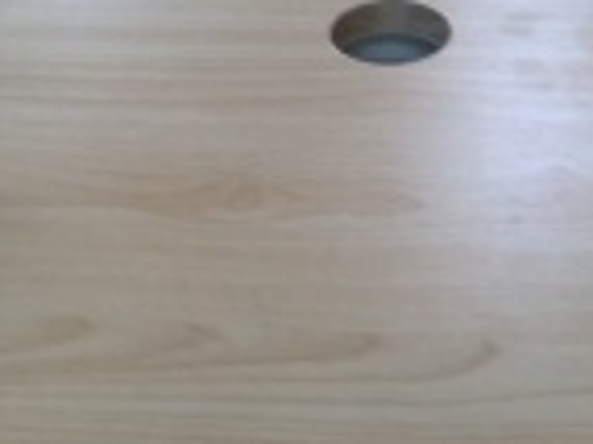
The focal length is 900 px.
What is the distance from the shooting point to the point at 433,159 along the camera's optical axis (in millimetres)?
309

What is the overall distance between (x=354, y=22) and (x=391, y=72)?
0.134 feet

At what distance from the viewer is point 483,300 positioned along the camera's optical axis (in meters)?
0.263

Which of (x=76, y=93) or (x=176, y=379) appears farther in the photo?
(x=76, y=93)

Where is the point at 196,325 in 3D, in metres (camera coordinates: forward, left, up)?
(0.262, 0.029, -0.030)

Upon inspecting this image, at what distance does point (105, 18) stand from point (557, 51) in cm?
19.0

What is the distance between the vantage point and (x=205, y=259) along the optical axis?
0.281 metres

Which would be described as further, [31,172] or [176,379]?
[31,172]

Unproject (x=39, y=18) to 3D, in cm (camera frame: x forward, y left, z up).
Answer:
(39.2, 11.2, 8.9)

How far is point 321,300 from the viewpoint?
267 mm

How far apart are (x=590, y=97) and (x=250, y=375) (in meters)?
0.170

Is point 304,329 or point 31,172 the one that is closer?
point 304,329

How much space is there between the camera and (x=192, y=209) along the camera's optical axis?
298 mm

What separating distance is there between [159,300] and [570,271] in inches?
4.83

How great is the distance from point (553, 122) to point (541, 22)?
6.7 centimetres

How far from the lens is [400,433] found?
23.3 centimetres

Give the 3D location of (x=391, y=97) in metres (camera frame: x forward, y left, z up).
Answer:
(0.337, -0.036, 0.047)

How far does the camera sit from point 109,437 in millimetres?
236

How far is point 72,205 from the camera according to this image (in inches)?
11.91

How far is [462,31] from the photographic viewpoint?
36.7cm

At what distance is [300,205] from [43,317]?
0.088 meters
